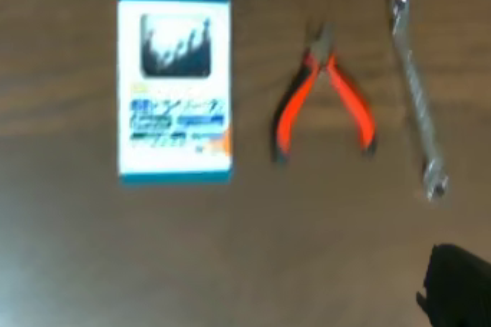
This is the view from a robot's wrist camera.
Operator: Could you estimate how far the blue-and-white box at 175,3 is from the camera? Answer in a sentence.
Robot: The depth is 12.4 in.
Operator: Sideways, where's the silver wrench at 434,167 compared to the fingertips? Tell me briefly.
Robot: Around 7.2 in to the right.
Operator: What vertical offset, in the gripper frame, lies between the blue-and-white box at 175,3 and the gripper's approach axis? Answer in a sentence.
Robot: Nudge it 0.3 in up.
Operator: What is the projected distance from the fingertips to the silver wrench at 434,167 along the approach direction? Tell me briefly.
Robot: 9.5 in along the approach axis.
Operator: Should the end effector go left or right so it's aligned with the blue-and-white box at 175,3? Tell me briefly.
Robot: Left, no doubt.
